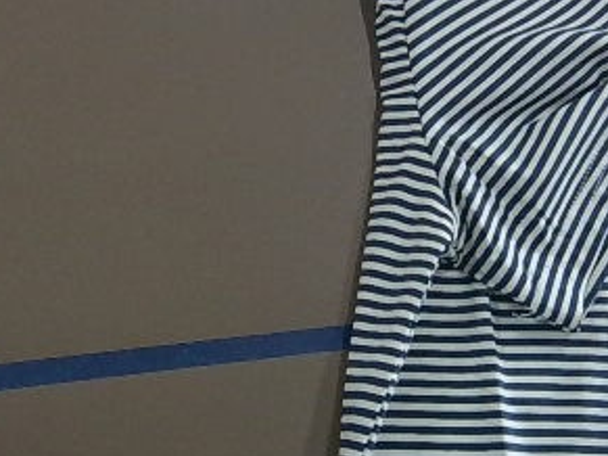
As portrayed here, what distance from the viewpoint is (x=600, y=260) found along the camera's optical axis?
1.368ft

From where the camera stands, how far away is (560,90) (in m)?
0.44

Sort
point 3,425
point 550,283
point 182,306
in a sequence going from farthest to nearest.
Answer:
point 550,283, point 182,306, point 3,425

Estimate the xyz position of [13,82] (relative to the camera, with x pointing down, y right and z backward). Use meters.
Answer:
(-0.059, -0.118, -0.398)

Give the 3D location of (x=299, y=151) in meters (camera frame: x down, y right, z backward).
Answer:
(-0.032, -0.002, -0.410)

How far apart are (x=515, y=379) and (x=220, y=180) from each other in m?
0.14

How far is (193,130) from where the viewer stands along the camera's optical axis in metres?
0.40

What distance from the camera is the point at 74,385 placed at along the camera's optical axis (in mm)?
363

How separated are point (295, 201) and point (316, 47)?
0.07 metres

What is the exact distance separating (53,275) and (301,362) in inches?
4.02

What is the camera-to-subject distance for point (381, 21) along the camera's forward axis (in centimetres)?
43.6

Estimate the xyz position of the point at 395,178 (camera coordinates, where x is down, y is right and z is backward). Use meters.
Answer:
(-0.021, 0.039, -0.409)

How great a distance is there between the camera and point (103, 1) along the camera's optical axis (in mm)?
417

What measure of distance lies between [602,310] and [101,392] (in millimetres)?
210

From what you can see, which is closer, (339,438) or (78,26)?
(339,438)

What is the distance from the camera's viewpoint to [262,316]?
383 millimetres

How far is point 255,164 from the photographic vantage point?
40.4 centimetres

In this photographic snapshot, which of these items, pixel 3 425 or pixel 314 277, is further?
pixel 314 277

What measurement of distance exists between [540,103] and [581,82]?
24 millimetres

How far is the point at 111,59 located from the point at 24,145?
5.2 centimetres

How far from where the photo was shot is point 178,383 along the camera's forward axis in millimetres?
369

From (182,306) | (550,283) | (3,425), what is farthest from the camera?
(550,283)
